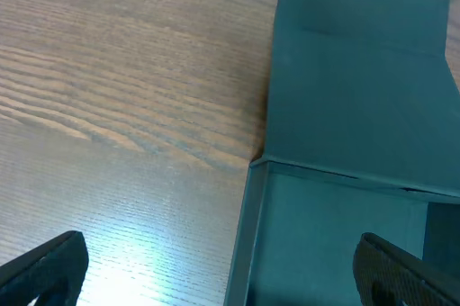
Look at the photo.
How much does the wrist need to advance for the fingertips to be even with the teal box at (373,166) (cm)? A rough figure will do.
14 centimetres.
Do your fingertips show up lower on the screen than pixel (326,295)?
No.
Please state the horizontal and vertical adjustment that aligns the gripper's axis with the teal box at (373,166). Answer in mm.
Right: 129 millimetres, then down: 50 millimetres.
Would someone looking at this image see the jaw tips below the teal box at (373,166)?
Yes.
